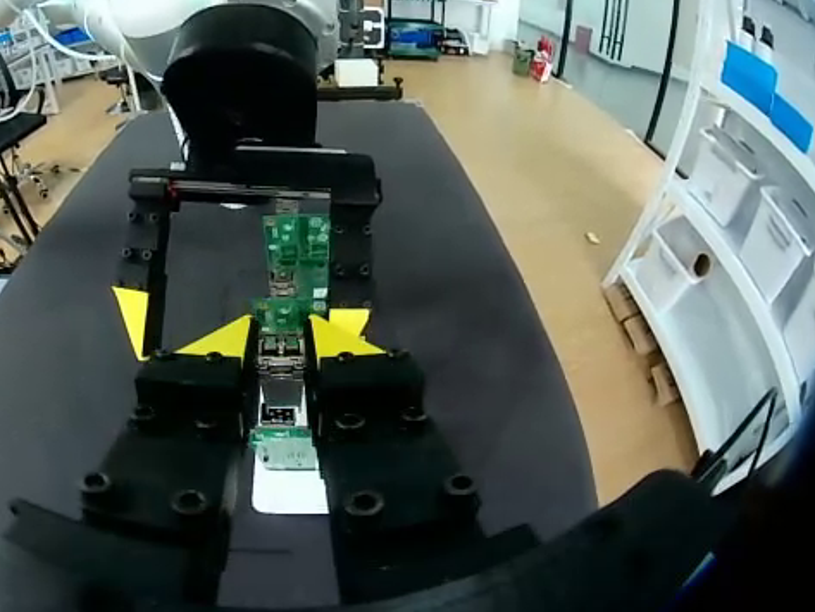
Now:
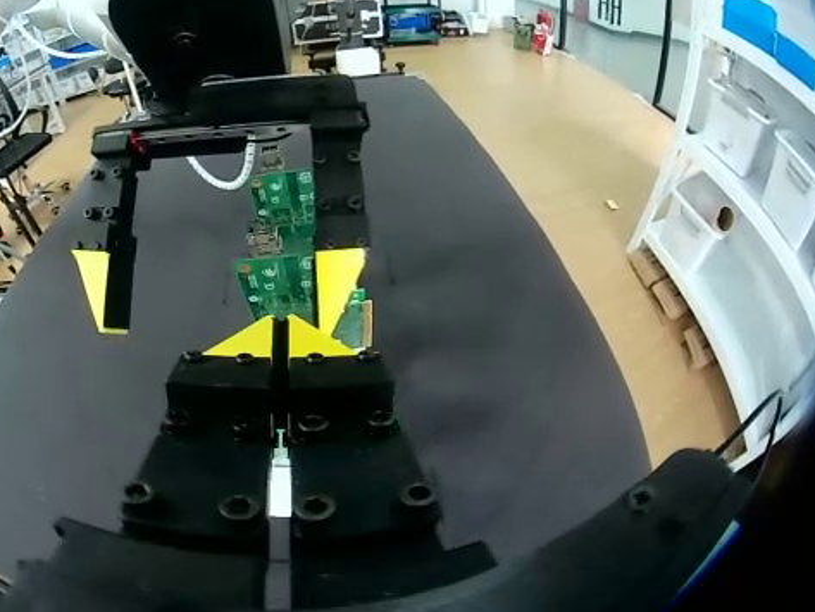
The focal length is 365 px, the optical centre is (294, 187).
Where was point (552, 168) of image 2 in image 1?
[537, 196]
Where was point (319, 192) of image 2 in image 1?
[335, 255]
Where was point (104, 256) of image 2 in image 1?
[143, 295]
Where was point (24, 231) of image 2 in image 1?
[12, 212]
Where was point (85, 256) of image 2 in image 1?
[125, 293]
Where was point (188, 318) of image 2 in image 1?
[188, 328]
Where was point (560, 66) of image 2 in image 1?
[556, 94]
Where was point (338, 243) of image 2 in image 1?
[349, 304]
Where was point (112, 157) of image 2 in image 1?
[149, 201]
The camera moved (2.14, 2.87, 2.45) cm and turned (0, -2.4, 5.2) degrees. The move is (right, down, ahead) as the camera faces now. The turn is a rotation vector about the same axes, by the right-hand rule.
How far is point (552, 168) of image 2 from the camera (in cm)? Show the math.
In image 1: (537, 196)
Lens distortion: too large to triangulate
Depth by eye ≈ 152.4 cm
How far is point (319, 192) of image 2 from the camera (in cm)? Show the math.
In image 1: (335, 255)
Lens distortion: small
Corrected for the turn = (335, 255) rotated by (0, 2.4, -5.2) degrees = (357, 251)
Shift in y = 251 - 192 = 59 px
Pixels from centre = 251 - 187 = 64 px
Depth = (focal length × move down - pixels from centre × move ahead) / shift = (365 × 2.87 - 64 × 2.45) / 59 = (1047.55 - 156.8) / 59 = 890.75 / 59 = 15.1 cm
